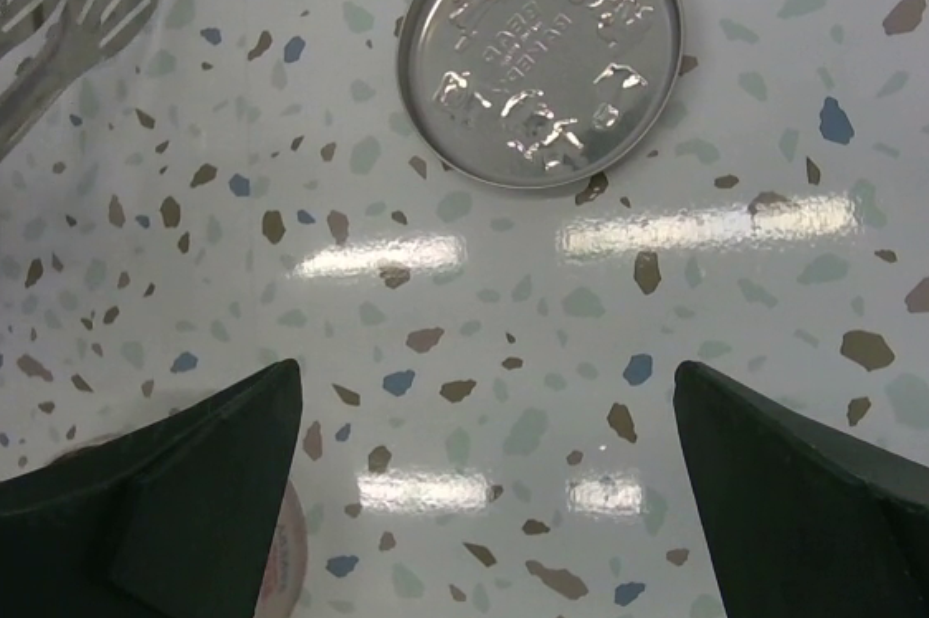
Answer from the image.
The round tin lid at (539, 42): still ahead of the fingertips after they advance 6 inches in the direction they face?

yep

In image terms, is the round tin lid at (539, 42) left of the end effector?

nope

